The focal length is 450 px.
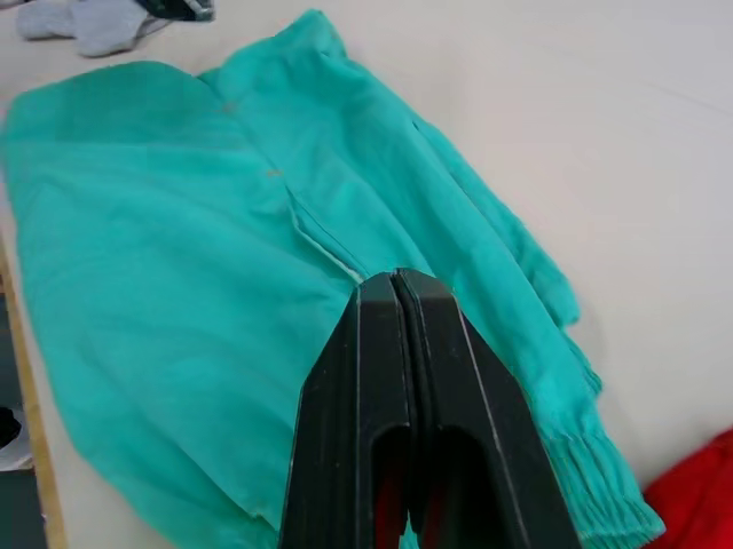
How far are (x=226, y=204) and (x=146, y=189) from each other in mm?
46

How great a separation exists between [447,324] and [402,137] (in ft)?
0.646

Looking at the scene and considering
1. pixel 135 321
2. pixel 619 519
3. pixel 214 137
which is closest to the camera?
pixel 619 519

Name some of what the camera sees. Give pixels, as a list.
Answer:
- grey socks (101, 23)

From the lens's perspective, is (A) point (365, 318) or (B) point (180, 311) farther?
(B) point (180, 311)

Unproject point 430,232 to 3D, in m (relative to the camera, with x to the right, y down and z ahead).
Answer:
(0.031, -0.019, 0.217)

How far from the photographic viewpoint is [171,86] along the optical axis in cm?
29.8

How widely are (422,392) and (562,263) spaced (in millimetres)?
177

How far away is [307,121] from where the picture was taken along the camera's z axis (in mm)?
285

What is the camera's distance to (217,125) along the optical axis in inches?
11.21

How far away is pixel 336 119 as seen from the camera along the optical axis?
281mm

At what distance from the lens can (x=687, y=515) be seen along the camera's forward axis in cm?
13.6

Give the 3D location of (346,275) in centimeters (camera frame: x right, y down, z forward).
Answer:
(-0.9, 0.2, 20.8)

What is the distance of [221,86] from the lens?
30.5 centimetres

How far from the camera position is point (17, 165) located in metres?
0.259

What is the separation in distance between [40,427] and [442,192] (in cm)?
20.2

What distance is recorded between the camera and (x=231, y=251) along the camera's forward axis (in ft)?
0.713

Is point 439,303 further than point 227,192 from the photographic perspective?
No
